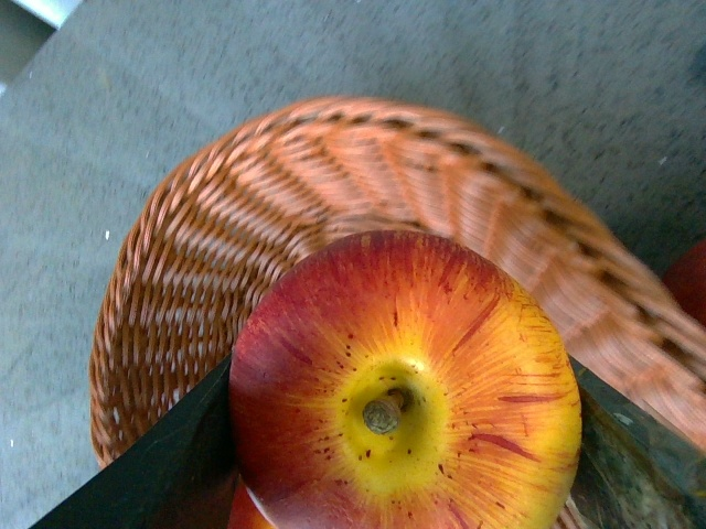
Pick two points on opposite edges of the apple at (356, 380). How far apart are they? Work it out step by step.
Real size: about 6.1 cm
Edge pixels: (230, 380), (574, 380)
Size in the image = 574 - 230 = 344 px
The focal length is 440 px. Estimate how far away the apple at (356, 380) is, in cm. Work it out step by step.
Depth = focal length * real size / size in the image = 440 * 6.1 / 344 = 7.8 cm
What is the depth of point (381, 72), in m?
0.254
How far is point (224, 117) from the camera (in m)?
0.294
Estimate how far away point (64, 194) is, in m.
0.345
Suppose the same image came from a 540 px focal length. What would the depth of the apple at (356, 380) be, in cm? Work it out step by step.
Depth = focal length * real size / size in the image = 540 * 6.1 / 344 = 9.6 cm
